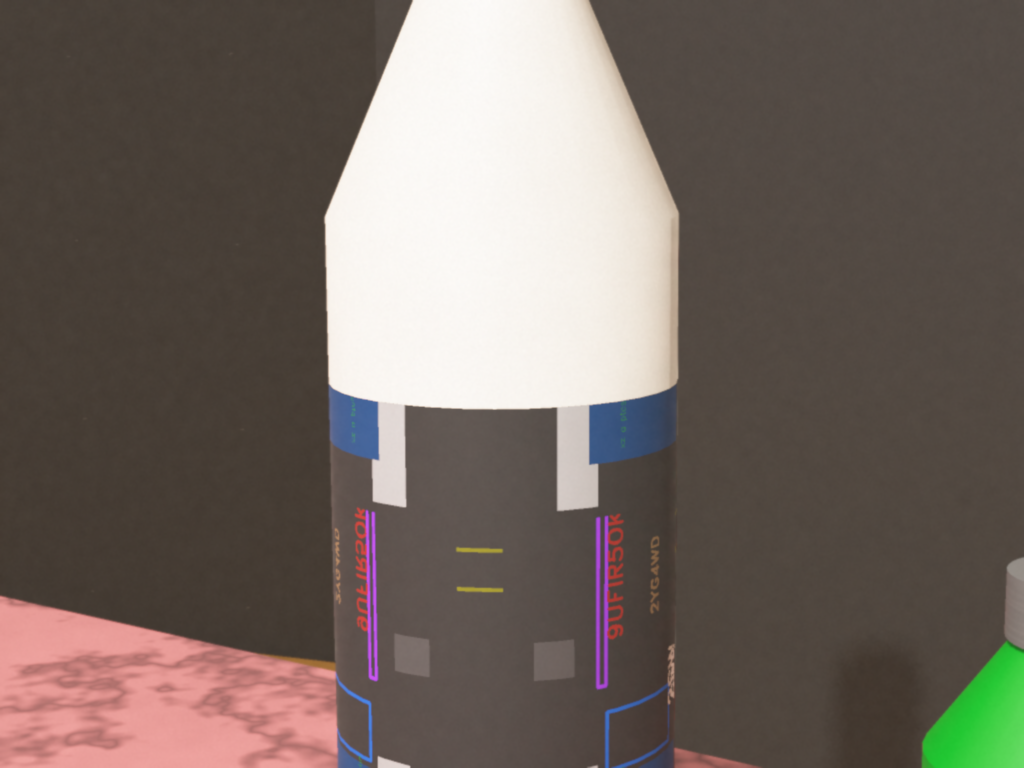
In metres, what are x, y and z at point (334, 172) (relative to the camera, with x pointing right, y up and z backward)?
(-0.301, 0.358, -3.034)

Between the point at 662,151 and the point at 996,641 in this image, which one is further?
the point at 662,151

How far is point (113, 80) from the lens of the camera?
3.158 m

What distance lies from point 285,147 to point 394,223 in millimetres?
2753

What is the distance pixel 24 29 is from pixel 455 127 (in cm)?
303.4

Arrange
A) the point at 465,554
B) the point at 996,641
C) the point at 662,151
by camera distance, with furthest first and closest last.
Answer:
the point at 662,151 > the point at 996,641 > the point at 465,554

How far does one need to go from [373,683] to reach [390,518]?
0.037 metres

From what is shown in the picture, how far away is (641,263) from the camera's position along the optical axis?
36.3 cm

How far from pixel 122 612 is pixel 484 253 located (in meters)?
3.091

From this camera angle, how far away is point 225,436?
3.188 m

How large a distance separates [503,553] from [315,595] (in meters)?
2.855

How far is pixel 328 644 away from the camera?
3.179 meters

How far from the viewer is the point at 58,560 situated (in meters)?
3.356

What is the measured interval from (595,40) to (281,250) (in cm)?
275.7

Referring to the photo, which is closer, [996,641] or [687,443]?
[996,641]

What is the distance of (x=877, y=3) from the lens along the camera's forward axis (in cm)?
82.4

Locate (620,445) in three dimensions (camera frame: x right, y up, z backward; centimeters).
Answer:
(2.2, -1.3, -36.5)

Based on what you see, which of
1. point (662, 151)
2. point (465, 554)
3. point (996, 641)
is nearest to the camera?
point (465, 554)

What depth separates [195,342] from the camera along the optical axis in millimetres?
3180

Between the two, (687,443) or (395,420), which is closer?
(395,420)

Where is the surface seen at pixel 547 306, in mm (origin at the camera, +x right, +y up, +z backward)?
(7, 15, -353)

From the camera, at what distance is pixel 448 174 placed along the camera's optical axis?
0.354 metres

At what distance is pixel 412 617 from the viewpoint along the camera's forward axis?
367 mm
